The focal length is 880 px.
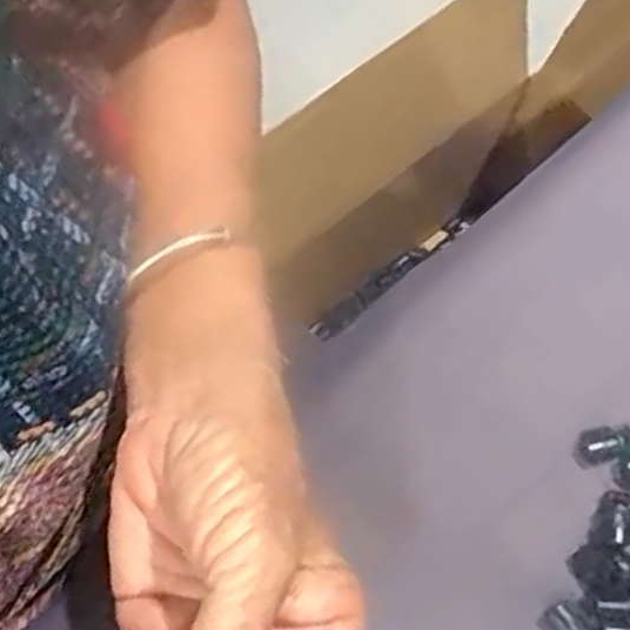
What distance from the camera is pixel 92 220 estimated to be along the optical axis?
0.265 meters

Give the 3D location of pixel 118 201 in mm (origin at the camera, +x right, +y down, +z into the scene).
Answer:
(-62, -35, 276)

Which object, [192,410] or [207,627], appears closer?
[207,627]

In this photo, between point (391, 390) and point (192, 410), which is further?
point (391, 390)

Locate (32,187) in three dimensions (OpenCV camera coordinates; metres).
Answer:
(-0.080, -0.035, 0.249)

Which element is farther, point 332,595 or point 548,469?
point 548,469

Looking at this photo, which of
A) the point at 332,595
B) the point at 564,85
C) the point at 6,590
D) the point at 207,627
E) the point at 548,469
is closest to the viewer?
the point at 207,627

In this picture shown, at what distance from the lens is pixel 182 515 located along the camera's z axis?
0.229m

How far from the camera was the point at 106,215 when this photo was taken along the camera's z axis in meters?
0.270

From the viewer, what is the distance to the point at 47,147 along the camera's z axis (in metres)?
0.254

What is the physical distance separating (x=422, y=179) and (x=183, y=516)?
64.2cm

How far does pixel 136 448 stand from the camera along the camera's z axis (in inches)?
10.14

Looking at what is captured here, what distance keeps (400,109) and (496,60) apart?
0.323 ft

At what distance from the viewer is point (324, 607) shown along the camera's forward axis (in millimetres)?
242

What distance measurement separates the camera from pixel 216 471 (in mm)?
231

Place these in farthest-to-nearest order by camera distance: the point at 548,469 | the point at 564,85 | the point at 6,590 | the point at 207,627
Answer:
the point at 564,85 > the point at 548,469 > the point at 6,590 > the point at 207,627

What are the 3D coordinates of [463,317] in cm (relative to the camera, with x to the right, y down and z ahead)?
(6.0, 0.2, 36.6)

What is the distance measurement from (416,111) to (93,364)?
1.780 feet

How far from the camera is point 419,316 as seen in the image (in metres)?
0.366

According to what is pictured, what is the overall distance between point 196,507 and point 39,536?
0.094 meters

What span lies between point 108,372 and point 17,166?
0.222 feet

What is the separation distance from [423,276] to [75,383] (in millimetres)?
164

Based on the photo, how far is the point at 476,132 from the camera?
0.854 metres
